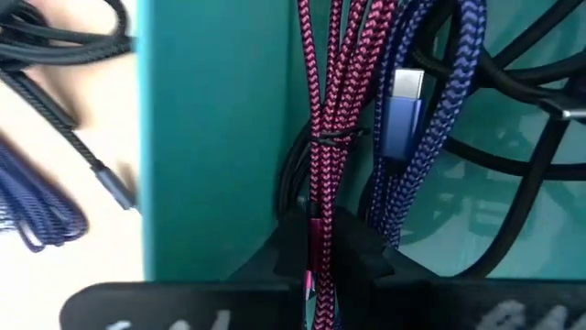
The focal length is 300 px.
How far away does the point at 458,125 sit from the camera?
11.0 cm

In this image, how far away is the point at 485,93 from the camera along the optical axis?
10.6 centimetres

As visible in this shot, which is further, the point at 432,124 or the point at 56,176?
the point at 56,176

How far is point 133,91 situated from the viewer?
146mm

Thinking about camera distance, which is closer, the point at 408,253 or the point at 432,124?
the point at 432,124

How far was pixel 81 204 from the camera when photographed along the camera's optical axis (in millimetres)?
171

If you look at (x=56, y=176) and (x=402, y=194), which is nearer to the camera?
(x=402, y=194)

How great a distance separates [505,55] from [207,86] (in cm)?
8.9

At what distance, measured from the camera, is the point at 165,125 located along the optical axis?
62 millimetres

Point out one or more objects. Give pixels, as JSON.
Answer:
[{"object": "blue cable", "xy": [445, 112]}, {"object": "magenta cable", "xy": [331, 109]}]

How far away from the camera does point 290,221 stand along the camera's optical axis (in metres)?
0.089

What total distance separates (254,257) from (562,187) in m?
0.112

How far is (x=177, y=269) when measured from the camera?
7.2 cm

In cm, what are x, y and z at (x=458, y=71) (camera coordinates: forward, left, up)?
(7.3, -4.1, 2.3)

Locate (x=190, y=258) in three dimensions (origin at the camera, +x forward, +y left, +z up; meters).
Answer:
(0.076, 0.026, -0.024)

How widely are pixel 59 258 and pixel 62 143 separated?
0.247 ft

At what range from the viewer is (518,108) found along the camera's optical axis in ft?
0.343

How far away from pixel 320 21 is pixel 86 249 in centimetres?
18.2
